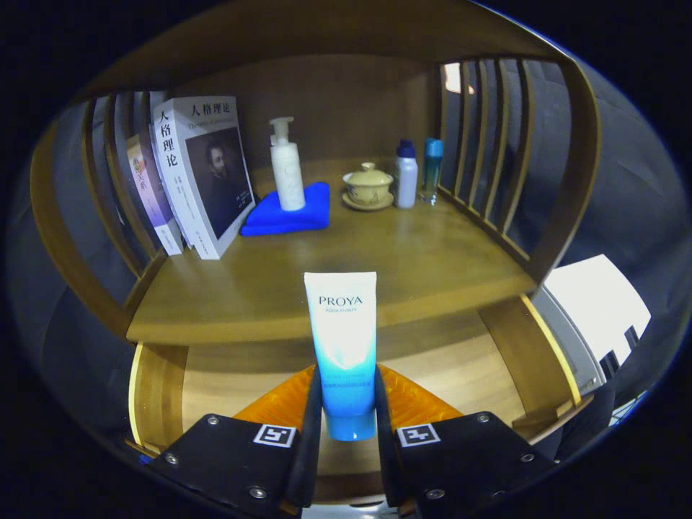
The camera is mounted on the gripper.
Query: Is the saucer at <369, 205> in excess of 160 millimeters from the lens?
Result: yep
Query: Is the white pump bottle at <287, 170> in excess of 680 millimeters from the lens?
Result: nope
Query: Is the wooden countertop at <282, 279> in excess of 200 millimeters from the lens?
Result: yep
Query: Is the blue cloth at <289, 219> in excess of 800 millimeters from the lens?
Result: nope
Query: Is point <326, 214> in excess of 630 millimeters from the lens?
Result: nope
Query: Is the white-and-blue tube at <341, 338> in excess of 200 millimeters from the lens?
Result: nope
